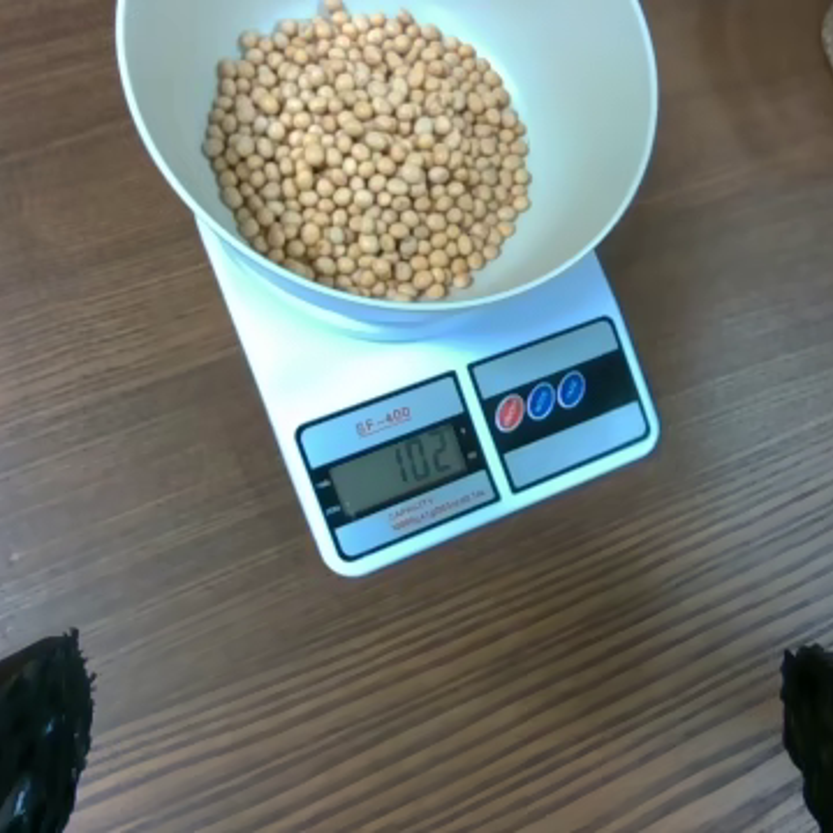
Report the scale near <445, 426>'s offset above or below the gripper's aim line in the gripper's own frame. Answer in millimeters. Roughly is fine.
down: 63
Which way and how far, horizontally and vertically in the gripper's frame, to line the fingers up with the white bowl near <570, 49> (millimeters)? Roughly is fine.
right: 42, up: 73
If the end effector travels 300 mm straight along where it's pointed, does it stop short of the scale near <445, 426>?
no
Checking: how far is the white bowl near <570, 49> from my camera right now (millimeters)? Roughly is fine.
277
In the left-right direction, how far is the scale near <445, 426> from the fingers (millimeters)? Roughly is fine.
left: 4
